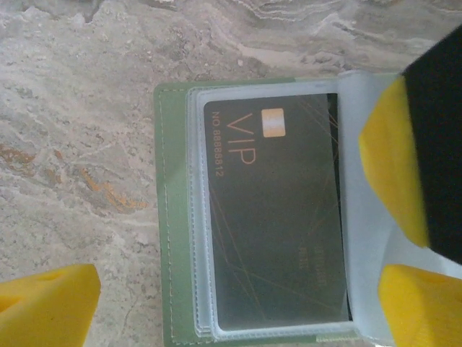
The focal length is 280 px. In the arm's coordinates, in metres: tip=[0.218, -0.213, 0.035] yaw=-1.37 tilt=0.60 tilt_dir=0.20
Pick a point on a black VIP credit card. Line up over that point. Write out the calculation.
Black VIP credit card: at (271, 153)
Where the gripper would land: (238, 273)
Gap right in the image ≈ 0.013 m
Gap up in the image ≈ 0.044 m
Image right, in the arm's axes = (cos(yaw), sin(yaw)) = (cos(-1.37), sin(-1.37)) = (0.199, -0.980)
Image up, in the arm's axes = (-sin(yaw), cos(yaw)) = (0.980, 0.199)
Move = gap right × image right + gap up × image up = 0.013 × (0.199, -0.980) + 0.044 × (0.980, 0.199) = (0.046, -0.004) m
Goal = tip + move = (0.218, -0.213) + (0.046, -0.004) = (0.264, -0.217) m
Distance to move = √(0.046² + (-0.004)²) = 0.046 m
Lined up to begin with (within 0.02 m)? 0.046 ≥ 0.02, so no
